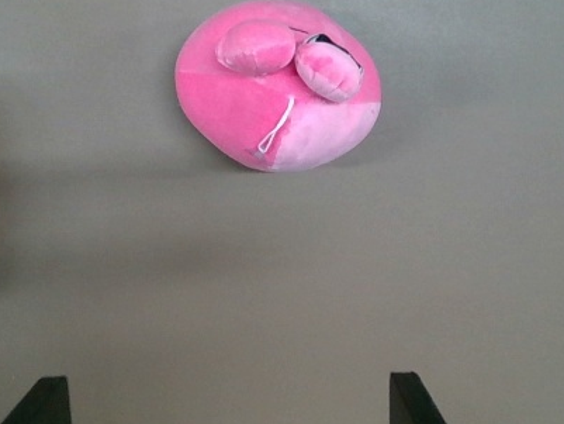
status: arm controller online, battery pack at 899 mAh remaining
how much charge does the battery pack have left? 899 mAh
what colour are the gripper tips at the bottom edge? black
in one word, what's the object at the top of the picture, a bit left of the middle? plush
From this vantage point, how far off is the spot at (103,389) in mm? approximately 642 millimeters
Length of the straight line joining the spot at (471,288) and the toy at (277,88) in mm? approximately 348 millimeters
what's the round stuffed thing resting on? a plain grey surface
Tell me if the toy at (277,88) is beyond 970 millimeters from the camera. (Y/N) N
